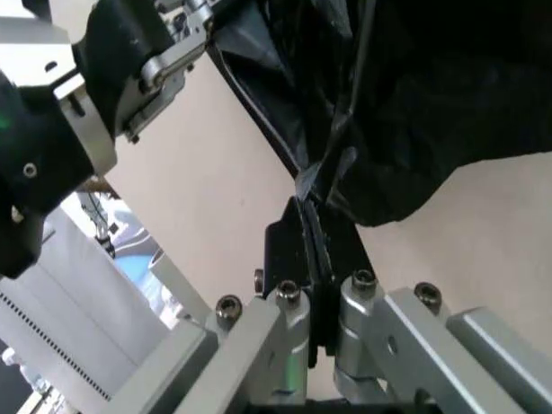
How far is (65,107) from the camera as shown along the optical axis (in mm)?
131

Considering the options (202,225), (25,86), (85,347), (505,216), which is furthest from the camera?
(85,347)

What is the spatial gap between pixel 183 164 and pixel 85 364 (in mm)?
853

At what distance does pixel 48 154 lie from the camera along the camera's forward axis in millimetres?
134

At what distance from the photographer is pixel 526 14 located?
22.3 centimetres

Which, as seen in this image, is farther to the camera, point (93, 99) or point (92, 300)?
point (92, 300)

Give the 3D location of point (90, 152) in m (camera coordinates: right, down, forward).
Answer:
(-0.092, -0.020, 0.142)

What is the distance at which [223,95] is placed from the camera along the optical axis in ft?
1.464

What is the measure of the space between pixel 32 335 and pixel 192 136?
3.023ft

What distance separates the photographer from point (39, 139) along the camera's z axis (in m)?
0.130

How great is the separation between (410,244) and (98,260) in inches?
44.69

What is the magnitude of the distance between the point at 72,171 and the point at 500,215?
458 millimetres

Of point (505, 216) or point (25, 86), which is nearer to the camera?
point (25, 86)

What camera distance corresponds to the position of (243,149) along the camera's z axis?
479 mm

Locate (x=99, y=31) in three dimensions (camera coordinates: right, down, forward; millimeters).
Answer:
(-81, -61, 132)

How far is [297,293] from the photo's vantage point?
0.089 meters

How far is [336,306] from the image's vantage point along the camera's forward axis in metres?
0.097

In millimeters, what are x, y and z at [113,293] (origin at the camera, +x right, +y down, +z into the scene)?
(-644, 257, 1139)

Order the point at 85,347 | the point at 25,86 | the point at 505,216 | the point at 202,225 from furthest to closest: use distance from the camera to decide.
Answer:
the point at 85,347 → the point at 202,225 → the point at 505,216 → the point at 25,86

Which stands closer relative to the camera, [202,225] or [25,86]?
[25,86]

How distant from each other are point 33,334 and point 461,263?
1.237m

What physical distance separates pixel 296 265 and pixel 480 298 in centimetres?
46.5

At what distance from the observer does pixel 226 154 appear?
496mm
